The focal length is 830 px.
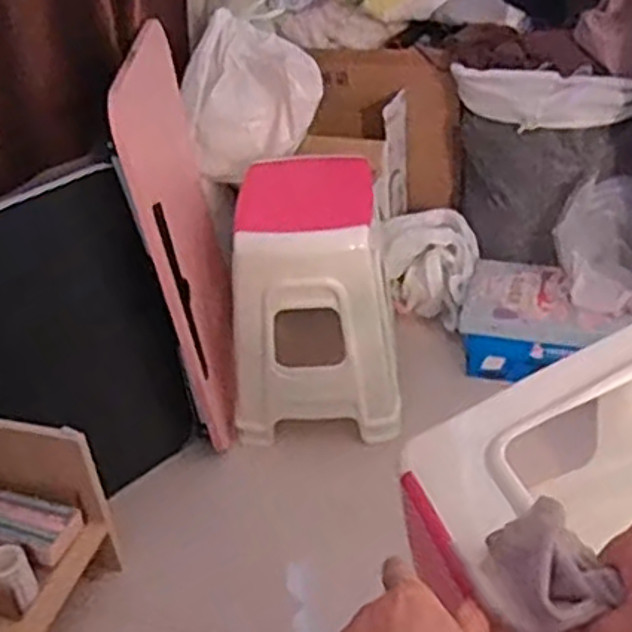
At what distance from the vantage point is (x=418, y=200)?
1578 mm

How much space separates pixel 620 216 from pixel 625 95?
0.184 meters

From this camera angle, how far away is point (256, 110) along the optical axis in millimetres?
1437

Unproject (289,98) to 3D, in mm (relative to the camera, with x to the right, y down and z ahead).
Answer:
(-45, -368, 1410)

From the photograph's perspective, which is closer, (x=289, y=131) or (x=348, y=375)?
(x=348, y=375)

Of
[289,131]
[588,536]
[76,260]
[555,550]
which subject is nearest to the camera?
[555,550]

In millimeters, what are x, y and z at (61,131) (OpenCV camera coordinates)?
(-353, -256, 1157)

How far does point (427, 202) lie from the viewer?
1.576 m

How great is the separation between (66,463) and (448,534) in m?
0.611

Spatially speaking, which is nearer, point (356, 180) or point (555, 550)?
point (555, 550)

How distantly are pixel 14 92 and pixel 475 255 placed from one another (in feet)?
2.595

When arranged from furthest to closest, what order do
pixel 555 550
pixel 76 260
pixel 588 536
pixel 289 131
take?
pixel 289 131 → pixel 76 260 → pixel 588 536 → pixel 555 550

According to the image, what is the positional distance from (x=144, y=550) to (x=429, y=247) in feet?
2.319

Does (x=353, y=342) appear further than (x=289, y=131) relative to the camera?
No

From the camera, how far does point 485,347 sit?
1.336 metres

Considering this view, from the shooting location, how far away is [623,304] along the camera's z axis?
4.207 ft

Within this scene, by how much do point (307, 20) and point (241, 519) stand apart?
0.923m

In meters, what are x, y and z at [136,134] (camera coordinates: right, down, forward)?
(-0.222, -0.223, 1.025)

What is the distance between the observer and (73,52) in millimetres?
1155

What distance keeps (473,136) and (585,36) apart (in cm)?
23.1

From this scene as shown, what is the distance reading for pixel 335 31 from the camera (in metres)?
1.555

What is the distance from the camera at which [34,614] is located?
3.228ft

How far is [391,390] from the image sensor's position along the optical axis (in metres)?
1.279
